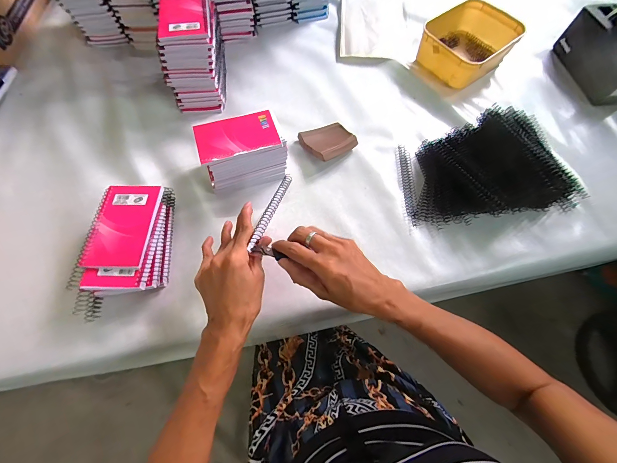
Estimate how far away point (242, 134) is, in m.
0.441
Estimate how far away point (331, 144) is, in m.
0.506
